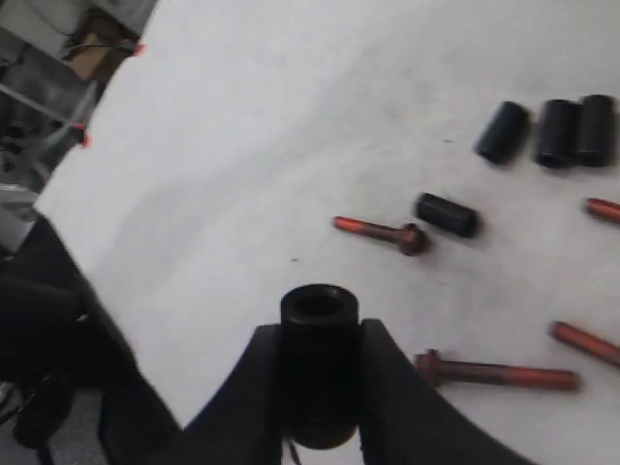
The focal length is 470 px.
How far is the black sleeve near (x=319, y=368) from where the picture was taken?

I'd estimate 10.2 cm.

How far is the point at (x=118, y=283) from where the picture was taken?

I'd estimate 47.5 cm.

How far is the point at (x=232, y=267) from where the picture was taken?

I'd estimate 38.4 cm.

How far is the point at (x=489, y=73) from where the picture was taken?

I'd estimate 30.4 cm.

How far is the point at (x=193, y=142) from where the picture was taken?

I'd estimate 47.6 cm.

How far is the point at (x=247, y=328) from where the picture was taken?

I'd estimate 35.4 cm.

